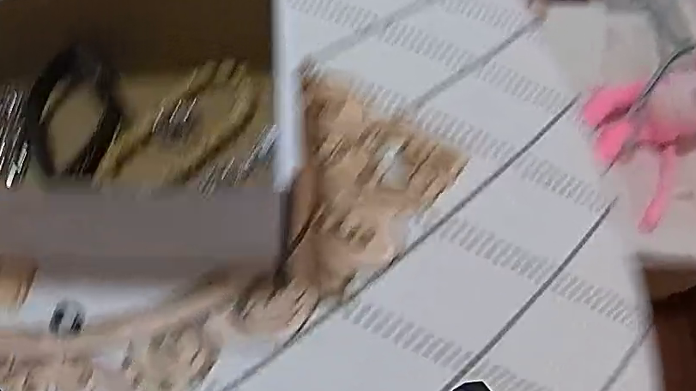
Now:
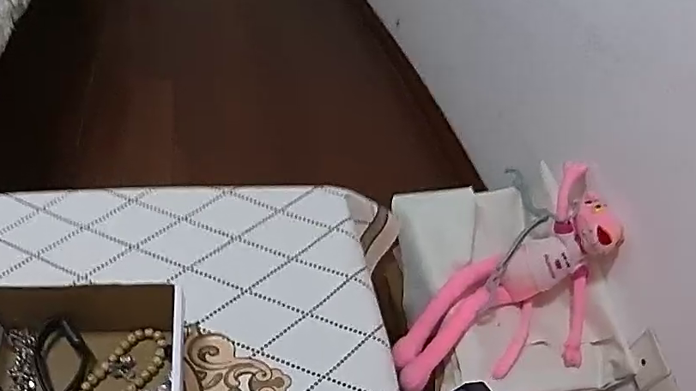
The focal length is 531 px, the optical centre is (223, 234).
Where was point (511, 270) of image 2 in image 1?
[655, 103]
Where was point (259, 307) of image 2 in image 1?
[396, 56]
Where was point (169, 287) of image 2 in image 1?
out of view
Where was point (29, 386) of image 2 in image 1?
[16, 166]
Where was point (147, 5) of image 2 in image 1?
out of view
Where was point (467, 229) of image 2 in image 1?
[597, 50]
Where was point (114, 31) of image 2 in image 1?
out of view
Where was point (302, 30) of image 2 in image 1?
out of view
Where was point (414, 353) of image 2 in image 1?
hidden
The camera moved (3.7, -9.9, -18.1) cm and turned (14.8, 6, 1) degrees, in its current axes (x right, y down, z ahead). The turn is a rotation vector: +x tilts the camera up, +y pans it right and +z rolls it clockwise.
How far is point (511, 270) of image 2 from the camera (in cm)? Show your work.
Same point in image 1: (655, 103)
Lens distortion: too large to triangulate
Depth by eye ≈ 77.1 cm
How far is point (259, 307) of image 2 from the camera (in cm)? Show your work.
Same point in image 1: (396, 56)
Lens distortion: too large to triangulate
Depth by eye ≈ 48.9 cm
